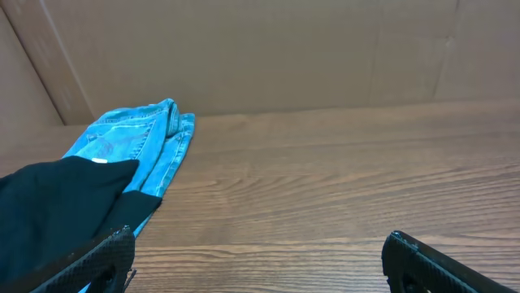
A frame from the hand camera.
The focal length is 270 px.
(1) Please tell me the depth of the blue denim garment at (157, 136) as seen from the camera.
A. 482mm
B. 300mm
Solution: A. 482mm
